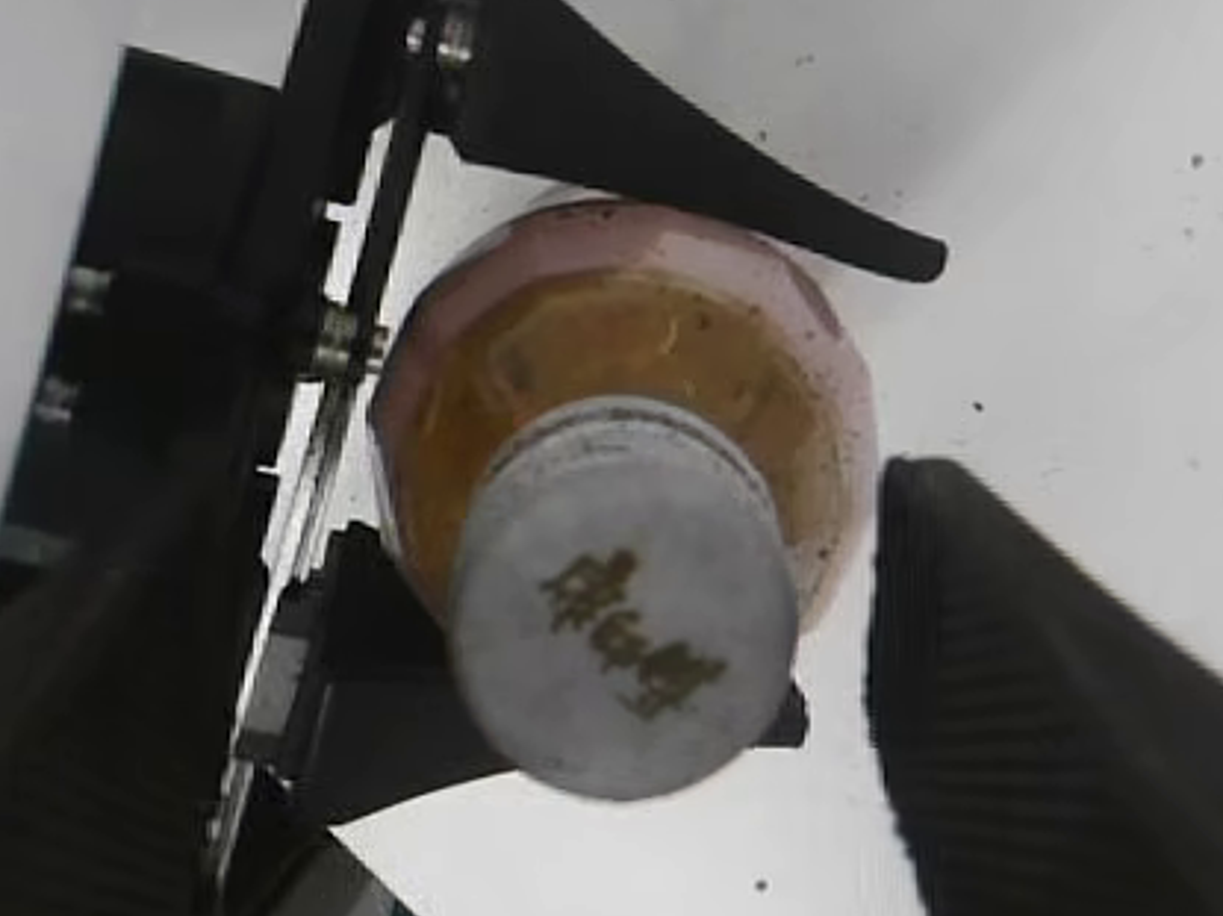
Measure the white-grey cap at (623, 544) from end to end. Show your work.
Actual size: about 3.6 cm
Edges: (623, 399), (623, 796)
Size in the image = 796 - 399 = 397 px
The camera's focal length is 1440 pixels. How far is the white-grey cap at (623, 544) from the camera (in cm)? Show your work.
Distance = focal length * actual size / size in the image = 1440 * 3.6 / 397 = 13.1 cm
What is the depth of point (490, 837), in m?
0.353
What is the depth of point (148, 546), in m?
0.100
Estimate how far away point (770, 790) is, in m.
0.351
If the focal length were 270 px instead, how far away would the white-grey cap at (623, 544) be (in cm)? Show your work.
Distance = focal length * actual size / size in the image = 270 * 3.6 / 397 = 2.4 cm
